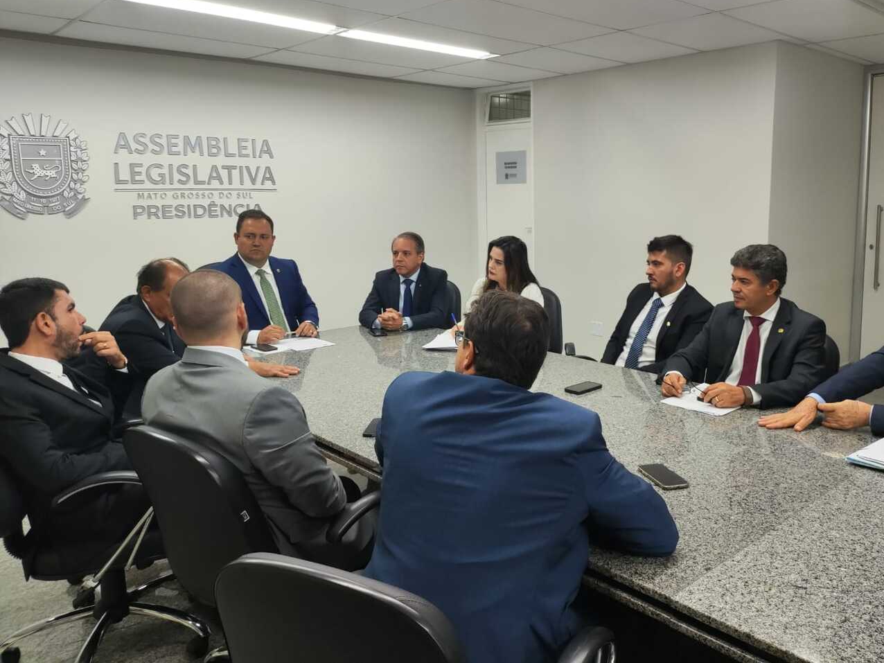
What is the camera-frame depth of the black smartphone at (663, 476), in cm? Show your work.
Edge pixels: (643, 464), (682, 489)
True span parallel to the image plane ~ 12.2 cm
Apparent span = sqrt((682 - 643)**2 + (489 - 464)**2) = 46 px
Focal length ~ 660 px
Depth = focal length * true span / apparent span = 660 * 12.2 / 46 = 175.0 cm
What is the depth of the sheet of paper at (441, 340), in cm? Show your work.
Edge pixels: (422, 348), (456, 344)
True span parallel to the image plane ~ 18.0 cm
Apparent span = sqrt((456 - 422)**2 + (348 - 344)**2) = 34 px
Depth = focal length * true span / apparent span = 660 * 18.0 / 34 = 349.4 cm
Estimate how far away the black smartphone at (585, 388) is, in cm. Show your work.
Edge pixels: (566, 393), (599, 383)
True span parallel to the image plane ~ 13.7 cm
Apparent span = sqrt((599 - 566)**2 + (393 - 383)**2) = 34 px
Depth = focal length * true span / apparent span = 660 * 13.7 / 34 = 265.9 cm
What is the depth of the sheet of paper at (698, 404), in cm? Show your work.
Edge pixels: (665, 397), (729, 413)
True span parallel to the image plane ~ 24.0 cm
Apparent span = sqrt((729 - 665)**2 + (413 - 397)**2) = 66 px
Depth = focal length * true span / apparent span = 660 * 24.0 / 66 = 240.0 cm
